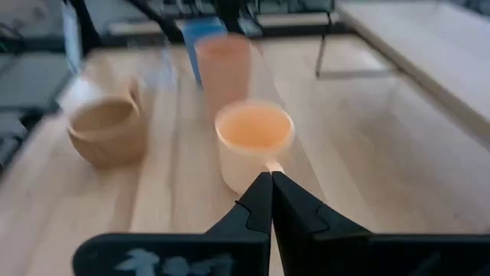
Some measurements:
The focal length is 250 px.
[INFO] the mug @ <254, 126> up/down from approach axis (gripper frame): 3.8 cm down
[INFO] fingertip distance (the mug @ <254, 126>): 20.6 cm
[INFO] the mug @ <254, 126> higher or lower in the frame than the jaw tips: higher
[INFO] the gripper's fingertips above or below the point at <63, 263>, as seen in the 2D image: above
